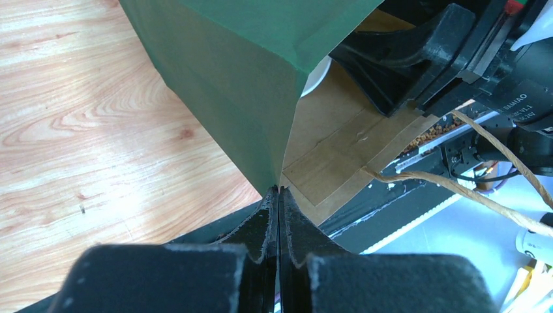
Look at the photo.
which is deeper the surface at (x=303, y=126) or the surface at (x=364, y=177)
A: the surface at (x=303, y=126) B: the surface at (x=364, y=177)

A

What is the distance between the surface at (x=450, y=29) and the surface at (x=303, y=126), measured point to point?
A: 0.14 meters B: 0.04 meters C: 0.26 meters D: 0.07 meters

A

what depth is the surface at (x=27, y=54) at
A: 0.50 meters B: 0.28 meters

B

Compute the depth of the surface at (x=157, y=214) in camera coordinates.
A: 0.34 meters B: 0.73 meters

A

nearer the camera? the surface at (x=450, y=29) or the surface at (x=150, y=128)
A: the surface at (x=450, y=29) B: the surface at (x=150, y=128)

A

